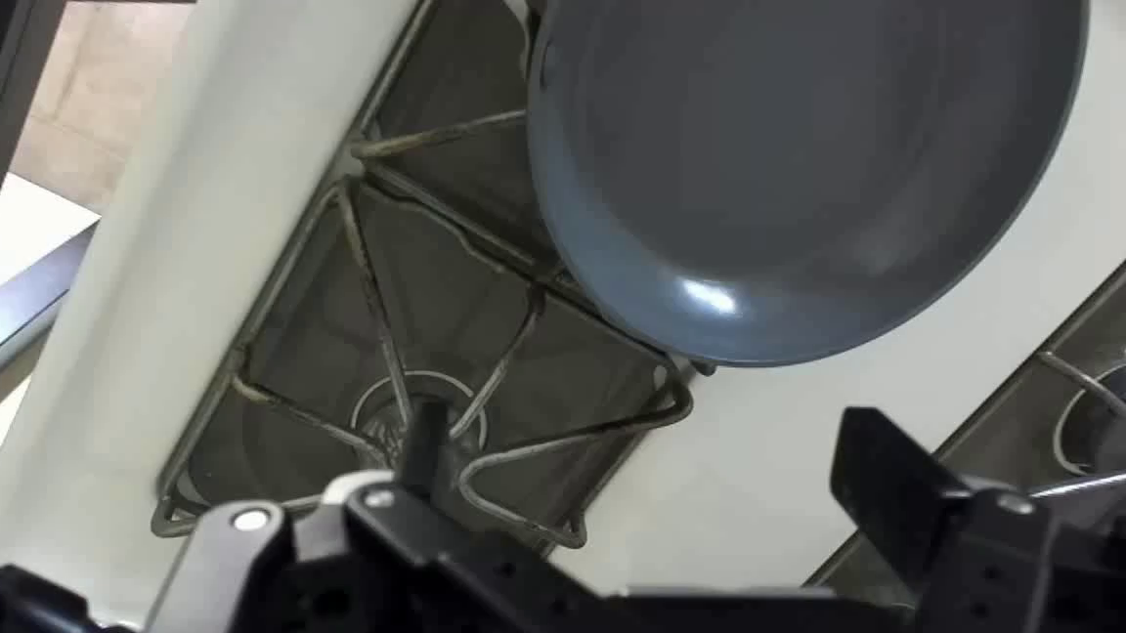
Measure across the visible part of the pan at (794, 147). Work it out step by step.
Real span ≈ 19.2 cm
Opposite edges: (535, 183), (1035, 183)
Apparent span = 1035 − 535 = 500 px
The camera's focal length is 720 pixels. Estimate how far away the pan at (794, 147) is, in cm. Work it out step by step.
Depth = focal length × real span ÷ apparent span = 720 × 19.2 ÷ 500 = 27.6 cm
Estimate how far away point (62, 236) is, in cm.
112.8
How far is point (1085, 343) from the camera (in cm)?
37.6
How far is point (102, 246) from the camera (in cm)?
32.2
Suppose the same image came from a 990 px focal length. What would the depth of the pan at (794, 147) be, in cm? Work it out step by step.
Depth = focal length × real span ÷ apparent span = 990 × 19.2 ÷ 500 = 38.0 cm
